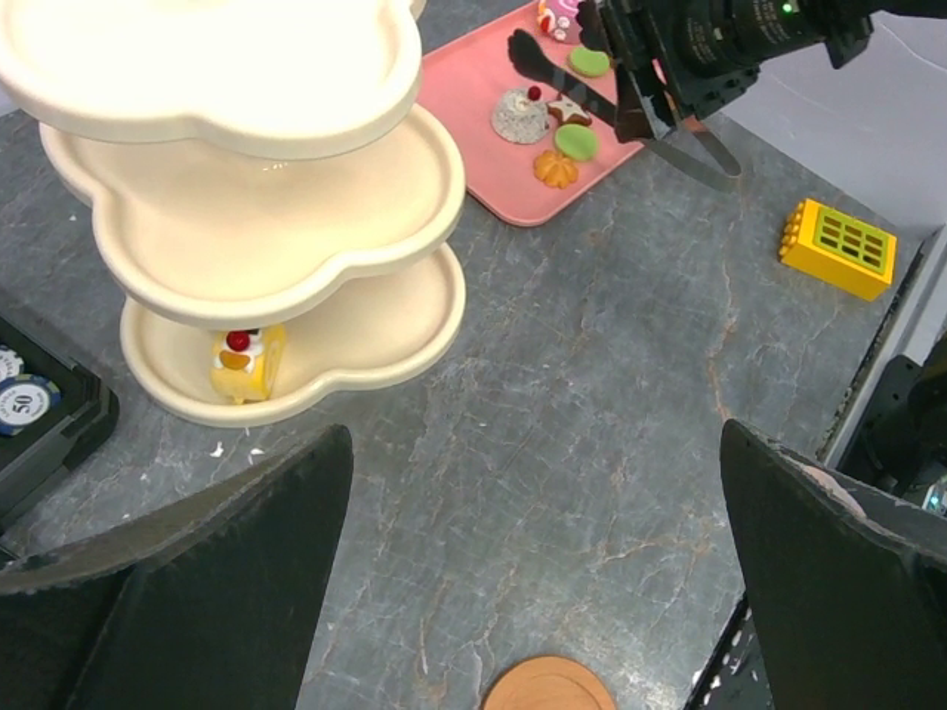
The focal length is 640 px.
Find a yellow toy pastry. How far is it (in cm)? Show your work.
Location: (241, 373)
Opposite edges: (212, 363), (278, 363)
Span in pixels = 278 - 212 = 66 px
Real span: about 4.3 cm
Distance from the camera = focal length * real span / span in pixels = 640 * 4.3 / 66 = 41.7 cm
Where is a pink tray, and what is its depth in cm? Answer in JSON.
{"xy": [468, 73], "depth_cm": 65.3}
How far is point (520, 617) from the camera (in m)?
0.42
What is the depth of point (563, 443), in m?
0.49
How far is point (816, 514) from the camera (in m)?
0.10
